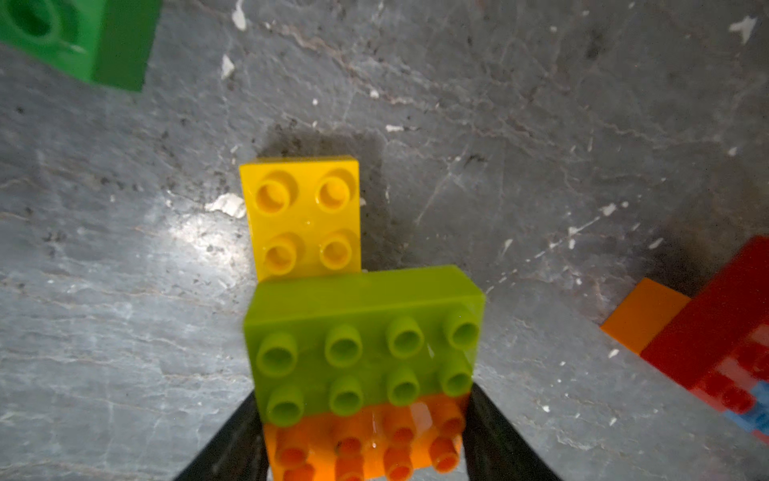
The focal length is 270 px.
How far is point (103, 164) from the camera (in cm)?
7.6
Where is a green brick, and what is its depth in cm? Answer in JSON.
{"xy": [92, 37], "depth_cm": 5.7}
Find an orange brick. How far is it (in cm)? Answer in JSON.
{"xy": [653, 304], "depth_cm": 12.6}
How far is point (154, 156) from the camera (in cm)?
7.7
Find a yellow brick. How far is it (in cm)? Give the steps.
Pixel: (302, 197)
Edges: (248, 220), (359, 211)
Apparent span = √((359 − 248)² + (220 − 211)²) = 111 px
Physical span ≈ 2.9 cm
Depth = focal length × physical span / apparent span = 270 × 2.9 / 111 = 7.1 cm
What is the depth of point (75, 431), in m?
0.104
